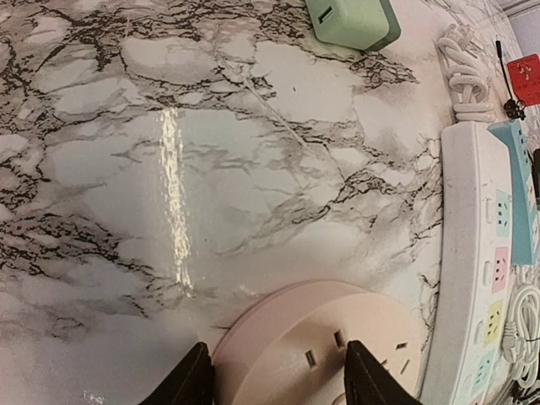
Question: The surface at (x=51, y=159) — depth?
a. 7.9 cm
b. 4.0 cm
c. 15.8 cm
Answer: a

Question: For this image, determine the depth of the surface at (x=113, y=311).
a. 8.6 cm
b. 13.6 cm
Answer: a

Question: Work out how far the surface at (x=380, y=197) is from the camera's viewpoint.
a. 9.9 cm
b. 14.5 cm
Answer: b

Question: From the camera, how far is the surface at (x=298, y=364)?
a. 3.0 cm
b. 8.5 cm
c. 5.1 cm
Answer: b

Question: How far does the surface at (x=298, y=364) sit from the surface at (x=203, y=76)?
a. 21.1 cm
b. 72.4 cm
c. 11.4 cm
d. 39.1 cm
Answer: c

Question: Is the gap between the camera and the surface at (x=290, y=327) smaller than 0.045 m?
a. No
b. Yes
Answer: a

